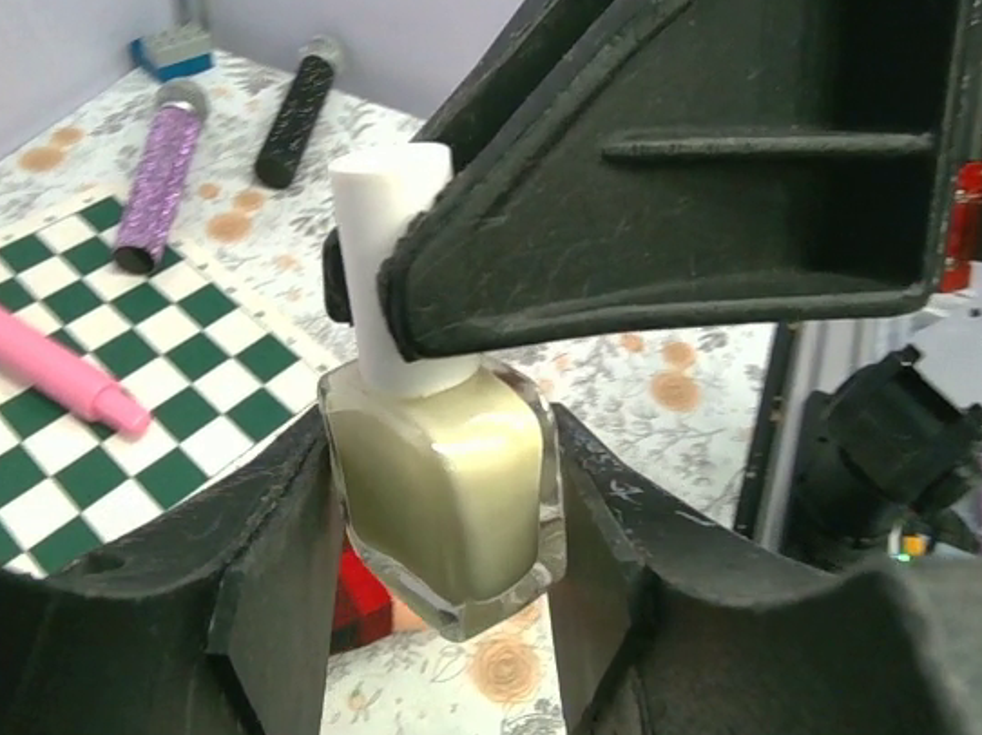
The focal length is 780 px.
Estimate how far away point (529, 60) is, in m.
0.11
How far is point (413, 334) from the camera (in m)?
0.09
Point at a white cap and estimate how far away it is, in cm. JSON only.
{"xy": [390, 178], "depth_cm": 9.7}
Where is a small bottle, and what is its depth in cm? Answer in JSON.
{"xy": [442, 431], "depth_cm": 10.5}
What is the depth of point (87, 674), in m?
0.05
